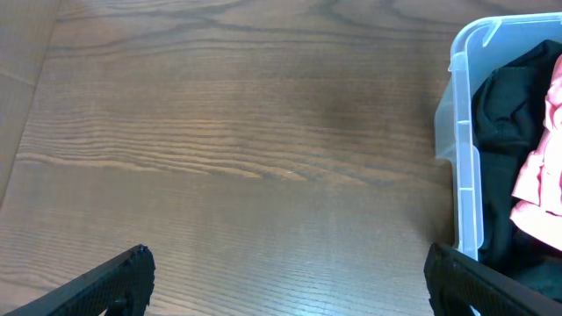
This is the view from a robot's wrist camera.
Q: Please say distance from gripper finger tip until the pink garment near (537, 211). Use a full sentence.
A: The distance separating the pink garment near (537, 211) from the fingertips is 9.6 in.
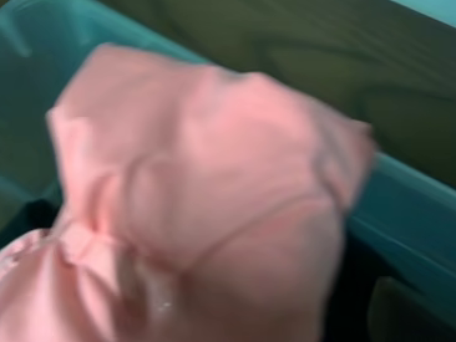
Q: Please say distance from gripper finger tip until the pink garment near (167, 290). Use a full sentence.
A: The distance separating the pink garment near (167, 290) from the fingertips is 1.4 in.
